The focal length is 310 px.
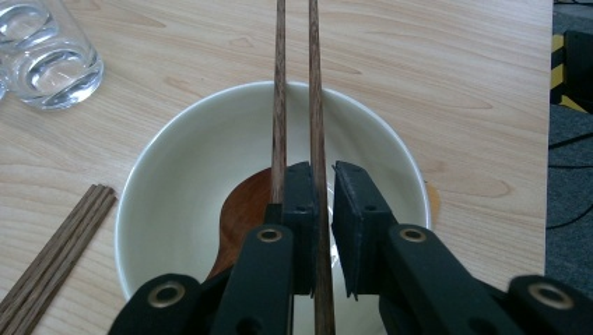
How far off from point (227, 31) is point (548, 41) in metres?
0.266

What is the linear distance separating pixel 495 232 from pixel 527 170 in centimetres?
5.1

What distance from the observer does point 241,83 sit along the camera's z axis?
0.770 ft

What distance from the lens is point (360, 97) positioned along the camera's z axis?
0.226 metres

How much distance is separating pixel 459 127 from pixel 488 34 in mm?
104

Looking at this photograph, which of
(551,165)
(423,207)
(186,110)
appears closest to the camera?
(423,207)

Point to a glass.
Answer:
(42, 48)

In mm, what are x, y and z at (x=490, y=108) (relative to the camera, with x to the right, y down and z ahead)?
(141, -43, 218)

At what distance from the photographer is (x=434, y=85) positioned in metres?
0.229

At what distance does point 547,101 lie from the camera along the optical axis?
0.219 meters

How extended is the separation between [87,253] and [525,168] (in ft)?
0.914

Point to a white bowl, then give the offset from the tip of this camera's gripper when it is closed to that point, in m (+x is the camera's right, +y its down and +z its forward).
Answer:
(174, 173), offset (-0.065, -0.004, 0.029)

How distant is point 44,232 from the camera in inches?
7.31

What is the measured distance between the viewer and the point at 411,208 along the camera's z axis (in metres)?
0.121

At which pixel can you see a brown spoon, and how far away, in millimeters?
[241, 210], 149 millimeters

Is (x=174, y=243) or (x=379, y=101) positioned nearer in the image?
(x=174, y=243)

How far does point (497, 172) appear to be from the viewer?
0.196 m

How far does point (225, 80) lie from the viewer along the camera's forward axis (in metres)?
0.237

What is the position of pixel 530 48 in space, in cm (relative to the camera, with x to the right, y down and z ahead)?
(19.0, -9.6, 24.3)

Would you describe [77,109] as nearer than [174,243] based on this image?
No
